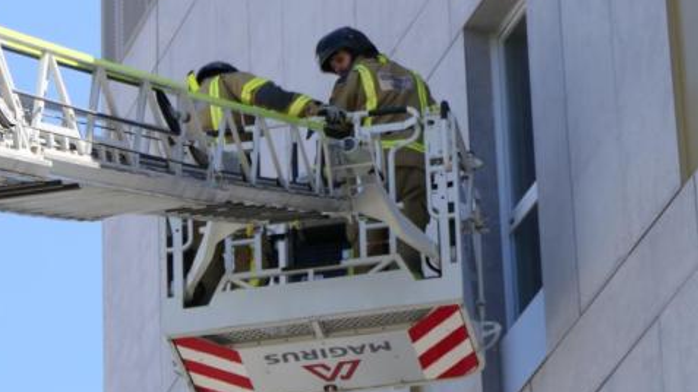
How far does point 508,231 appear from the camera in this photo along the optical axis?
21061mm

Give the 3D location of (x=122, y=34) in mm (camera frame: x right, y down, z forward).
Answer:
(-2565, -1830, 31327)

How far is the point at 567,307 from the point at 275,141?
375 cm

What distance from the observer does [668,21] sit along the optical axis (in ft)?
59.8

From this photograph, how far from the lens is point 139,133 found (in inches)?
707

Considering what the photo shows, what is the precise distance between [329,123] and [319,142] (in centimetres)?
34

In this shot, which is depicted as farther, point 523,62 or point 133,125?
point 523,62

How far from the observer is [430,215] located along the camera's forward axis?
62.9 ft

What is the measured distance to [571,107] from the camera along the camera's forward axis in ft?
64.4

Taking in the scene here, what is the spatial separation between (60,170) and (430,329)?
335 cm

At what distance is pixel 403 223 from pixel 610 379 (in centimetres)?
181

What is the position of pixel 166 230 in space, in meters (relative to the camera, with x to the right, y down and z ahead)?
(-1.29, 0.24, 19.56)

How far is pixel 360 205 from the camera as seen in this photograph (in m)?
18.9

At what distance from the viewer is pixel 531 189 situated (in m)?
20.6

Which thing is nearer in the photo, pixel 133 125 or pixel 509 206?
pixel 133 125

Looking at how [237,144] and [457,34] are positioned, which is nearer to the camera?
[237,144]

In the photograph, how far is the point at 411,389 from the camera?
72.3ft

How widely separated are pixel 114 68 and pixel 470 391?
4.46 m

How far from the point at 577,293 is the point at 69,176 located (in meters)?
3.97

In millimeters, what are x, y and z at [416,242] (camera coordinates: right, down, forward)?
(458, 314, 18920)

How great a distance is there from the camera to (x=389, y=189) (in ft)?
62.6
